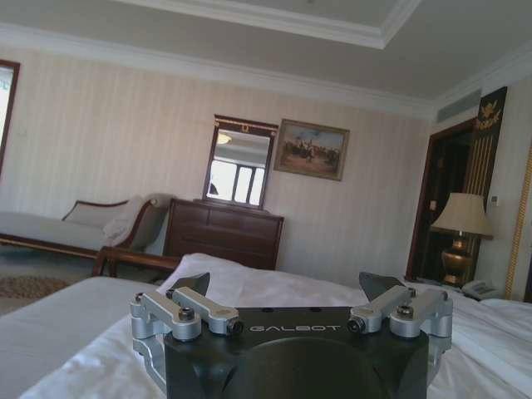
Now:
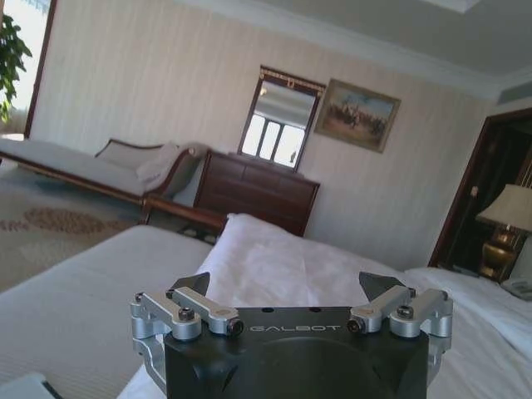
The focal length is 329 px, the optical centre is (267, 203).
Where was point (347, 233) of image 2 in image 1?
[321, 262]
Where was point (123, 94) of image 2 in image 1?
[86, 157]
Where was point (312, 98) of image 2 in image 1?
[268, 138]
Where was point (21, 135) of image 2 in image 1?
out of view
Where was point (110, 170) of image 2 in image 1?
[76, 231]
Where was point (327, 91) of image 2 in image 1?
[280, 130]
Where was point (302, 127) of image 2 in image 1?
[262, 166]
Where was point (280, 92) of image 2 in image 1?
[240, 137]
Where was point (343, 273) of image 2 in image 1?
[283, 293]
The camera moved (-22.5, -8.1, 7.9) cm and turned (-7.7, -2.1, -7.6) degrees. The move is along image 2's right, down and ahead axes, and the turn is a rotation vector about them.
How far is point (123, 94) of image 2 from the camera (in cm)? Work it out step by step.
Same point in image 1: (86, 157)
Lens distortion: small
Corrected for the turn = (86, 157) rotated by (7.7, 2.1, 7.6) degrees = (106, 89)
Shift in x = 106 − 123 = -17 px
Pixels from centre = 106 − 267 = -161 px
Depth = (focal length × move right − pixels from centre × move ahead) ÷ shift = (329 × (-22.5) − (-161) × 7.9) ÷ (-17) = (-7402.5 − (-1271.9)) ÷ (-17) = -6130.6 ÷ (-17) = 360.6 cm
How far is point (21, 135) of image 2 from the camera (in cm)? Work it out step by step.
Same point in image 1: out of view, so can't triangulate
Depth ≈ 390.2 cm
